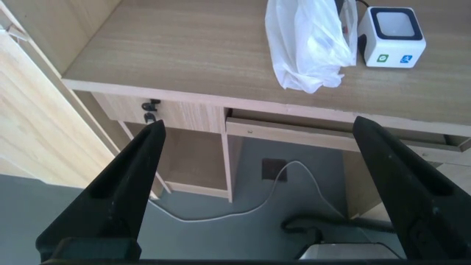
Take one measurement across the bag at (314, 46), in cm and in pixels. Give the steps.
Actual span ≈ 15.3 cm
Opposite edges: (269, 46), (356, 46)
Apparent span = 356 - 269 = 87 px
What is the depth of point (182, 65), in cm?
46.8
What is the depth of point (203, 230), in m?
0.952
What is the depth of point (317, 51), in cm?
36.4
